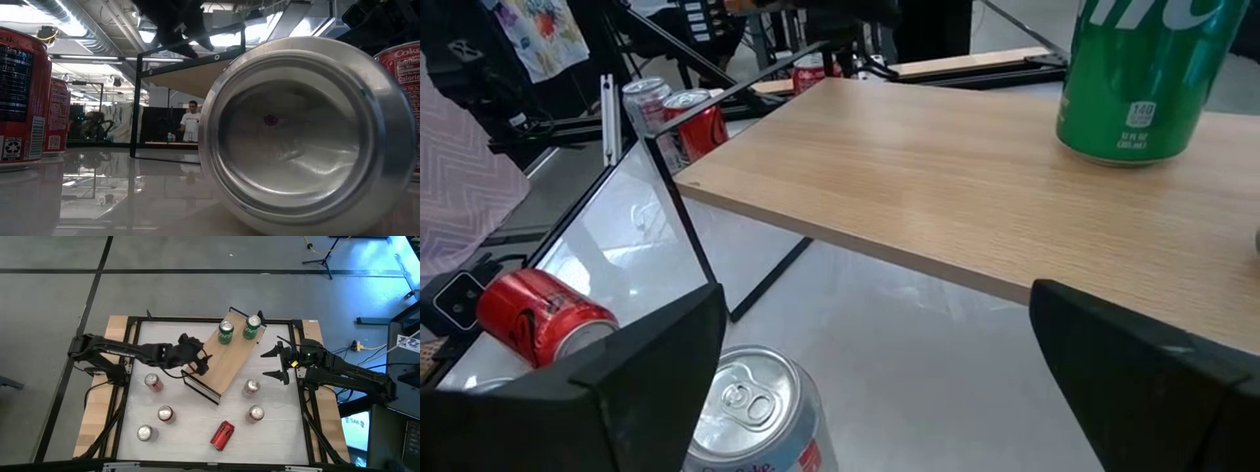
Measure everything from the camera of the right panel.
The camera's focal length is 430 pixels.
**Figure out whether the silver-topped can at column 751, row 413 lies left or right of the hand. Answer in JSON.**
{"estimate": "left"}

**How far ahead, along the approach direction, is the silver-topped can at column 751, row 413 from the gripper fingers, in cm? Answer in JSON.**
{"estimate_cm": 4.2}

